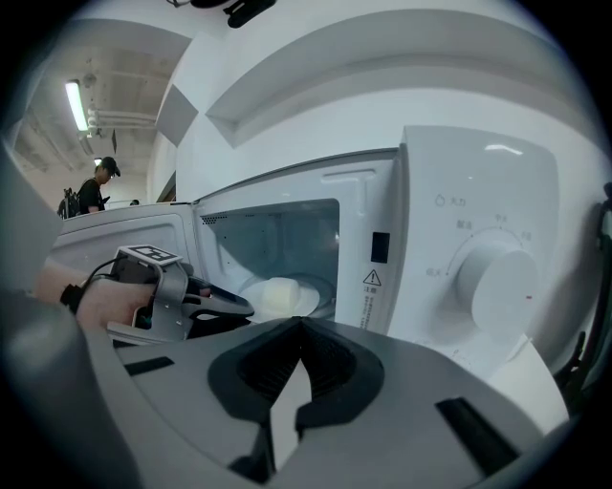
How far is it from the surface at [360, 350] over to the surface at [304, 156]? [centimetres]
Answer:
49.1
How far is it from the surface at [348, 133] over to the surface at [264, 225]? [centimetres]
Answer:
36.5
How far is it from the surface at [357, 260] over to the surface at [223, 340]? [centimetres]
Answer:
10.5
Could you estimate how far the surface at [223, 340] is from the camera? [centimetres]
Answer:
6.9
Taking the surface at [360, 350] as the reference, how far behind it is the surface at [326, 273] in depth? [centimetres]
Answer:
34.5
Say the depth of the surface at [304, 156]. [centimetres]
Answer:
41.9
